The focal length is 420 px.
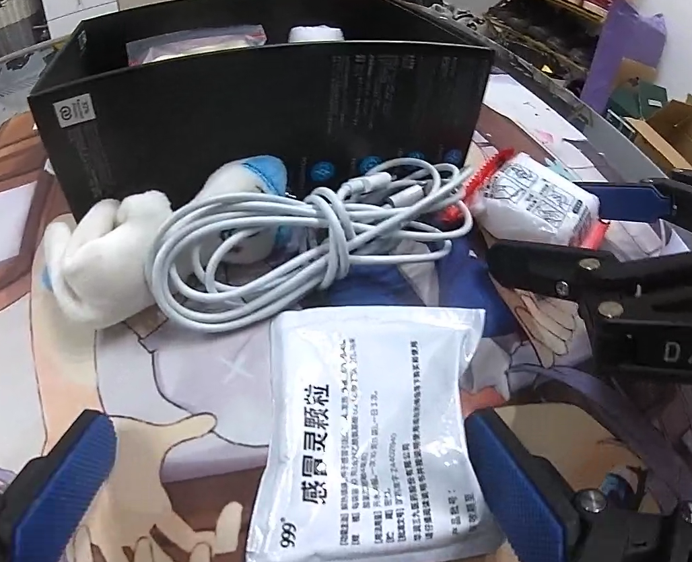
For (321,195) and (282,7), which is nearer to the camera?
(321,195)

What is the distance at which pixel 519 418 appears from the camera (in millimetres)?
124

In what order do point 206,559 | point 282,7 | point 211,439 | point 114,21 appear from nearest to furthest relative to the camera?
point 206,559, point 211,439, point 114,21, point 282,7

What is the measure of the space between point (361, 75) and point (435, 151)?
0.056 m

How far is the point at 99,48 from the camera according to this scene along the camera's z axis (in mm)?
172

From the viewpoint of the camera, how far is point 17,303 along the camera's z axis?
0.127m

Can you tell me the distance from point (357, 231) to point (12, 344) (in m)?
0.134

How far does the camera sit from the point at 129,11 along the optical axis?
16.7 centimetres

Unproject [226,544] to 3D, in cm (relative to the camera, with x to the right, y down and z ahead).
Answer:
(-2.9, 7.0, 9.0)

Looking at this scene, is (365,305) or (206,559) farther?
(365,305)

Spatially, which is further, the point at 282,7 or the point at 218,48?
the point at 282,7

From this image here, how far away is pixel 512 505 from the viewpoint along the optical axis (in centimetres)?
7.9

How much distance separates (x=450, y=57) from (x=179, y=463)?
17.0 centimetres

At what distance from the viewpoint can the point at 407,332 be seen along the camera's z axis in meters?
0.126

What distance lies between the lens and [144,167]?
13.0cm

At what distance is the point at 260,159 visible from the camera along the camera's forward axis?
0.462 ft

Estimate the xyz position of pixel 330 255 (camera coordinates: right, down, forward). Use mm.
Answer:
(-5, -8, 132)

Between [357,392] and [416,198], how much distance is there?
7.8cm

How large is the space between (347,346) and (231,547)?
6.8cm

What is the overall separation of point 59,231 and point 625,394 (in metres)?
0.217

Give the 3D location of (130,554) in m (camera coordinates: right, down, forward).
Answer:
(-0.056, 0.074, 0.082)

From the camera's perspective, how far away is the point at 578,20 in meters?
1.228

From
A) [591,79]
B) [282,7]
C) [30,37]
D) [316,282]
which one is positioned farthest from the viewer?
[30,37]
